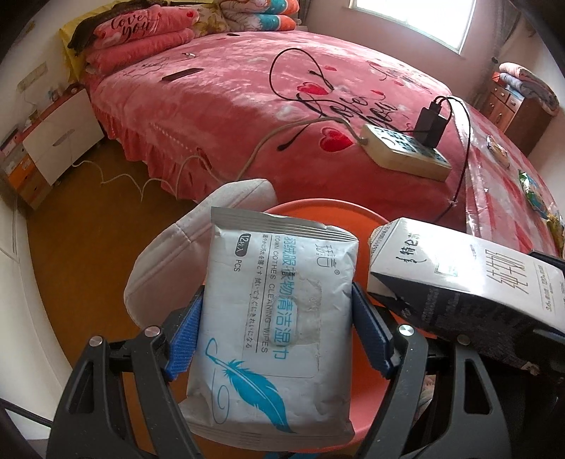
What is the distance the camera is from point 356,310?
9.9 centimetres

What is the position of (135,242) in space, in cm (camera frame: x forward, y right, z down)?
(63.2, -50.0, 4.2)

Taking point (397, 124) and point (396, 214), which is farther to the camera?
point (397, 124)

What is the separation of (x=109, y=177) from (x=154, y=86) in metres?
0.58

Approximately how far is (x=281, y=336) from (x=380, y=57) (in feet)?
5.12

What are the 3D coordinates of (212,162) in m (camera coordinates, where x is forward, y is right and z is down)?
(0.413, -0.135, -0.140)

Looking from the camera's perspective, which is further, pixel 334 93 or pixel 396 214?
pixel 334 93

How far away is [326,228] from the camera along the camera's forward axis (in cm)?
13.5

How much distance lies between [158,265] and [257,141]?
25.6 cm

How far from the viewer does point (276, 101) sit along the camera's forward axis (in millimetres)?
371

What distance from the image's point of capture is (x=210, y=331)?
8.8 cm

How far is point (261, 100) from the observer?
0.37 m

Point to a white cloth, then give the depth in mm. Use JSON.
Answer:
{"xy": [198, 240], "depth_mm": 220}

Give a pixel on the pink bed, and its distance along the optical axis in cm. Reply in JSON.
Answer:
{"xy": [219, 106], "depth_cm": 38.1}

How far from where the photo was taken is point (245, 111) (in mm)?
360

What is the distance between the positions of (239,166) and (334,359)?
349mm

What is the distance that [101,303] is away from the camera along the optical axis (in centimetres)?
53.0

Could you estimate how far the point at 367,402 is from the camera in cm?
13.0

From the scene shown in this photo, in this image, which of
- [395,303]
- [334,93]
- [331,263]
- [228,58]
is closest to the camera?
[395,303]

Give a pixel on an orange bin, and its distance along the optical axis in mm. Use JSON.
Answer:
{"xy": [357, 219], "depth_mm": 202}

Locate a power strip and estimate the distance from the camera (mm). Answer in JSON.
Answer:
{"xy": [406, 152], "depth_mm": 253}
